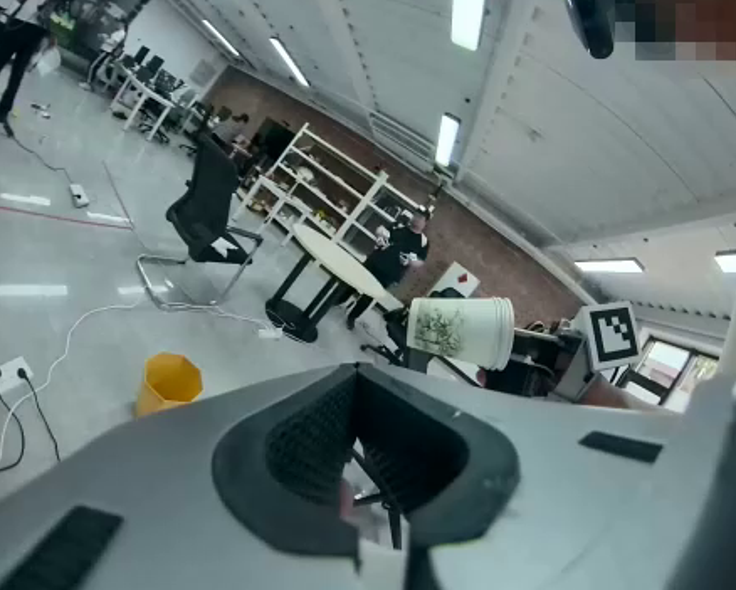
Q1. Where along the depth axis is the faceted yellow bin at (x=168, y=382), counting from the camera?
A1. That's 888 mm.

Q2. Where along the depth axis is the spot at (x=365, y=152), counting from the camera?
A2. That's 4583 mm.

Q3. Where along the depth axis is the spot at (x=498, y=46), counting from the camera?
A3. That's 1188 mm.

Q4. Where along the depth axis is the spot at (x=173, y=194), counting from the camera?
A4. That's 2391 mm.

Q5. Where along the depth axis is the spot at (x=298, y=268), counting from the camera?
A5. That's 2139 mm.

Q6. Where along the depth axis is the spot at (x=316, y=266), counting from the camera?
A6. That's 4401 mm.

